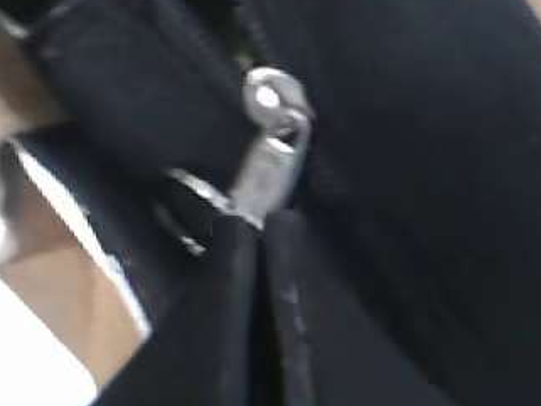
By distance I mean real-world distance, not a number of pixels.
* **the spot at (501, 169) to the spot at (324, 277) straight line:** 2.5 inches
* **the spot at (501, 169) camera distance:** 5.9 inches
* **the spot at (316, 400) depth (from camera):** 3.0 inches
* **the spot at (246, 347) distance from lens:** 3.5 inches
* **the spot at (464, 112) behind the spot at (221, 315) (depth):** 2.2 inches
* **measured depth of the spot at (292, 379):** 3.2 inches
* **depth to the spot at (324, 277):** 3.9 inches
